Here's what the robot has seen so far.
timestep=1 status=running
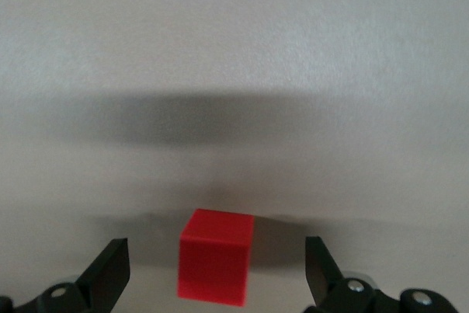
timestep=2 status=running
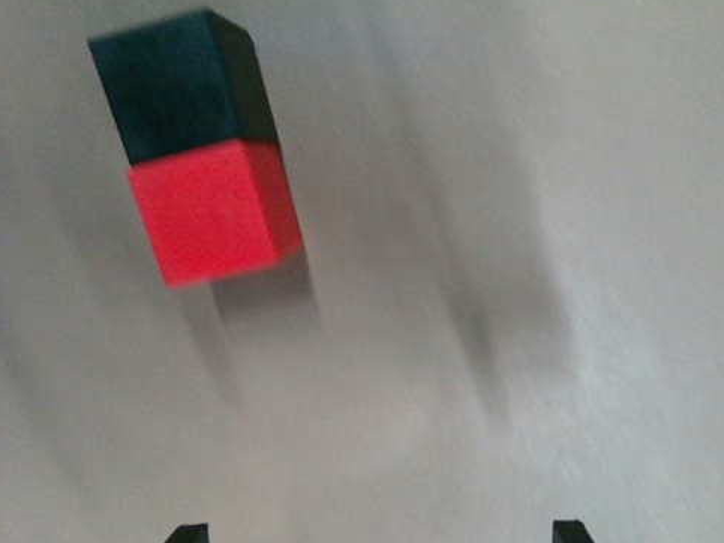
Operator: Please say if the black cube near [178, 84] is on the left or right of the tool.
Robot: Looks like left.
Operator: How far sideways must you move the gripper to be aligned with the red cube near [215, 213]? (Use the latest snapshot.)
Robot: It comes to 4 cm to the left.
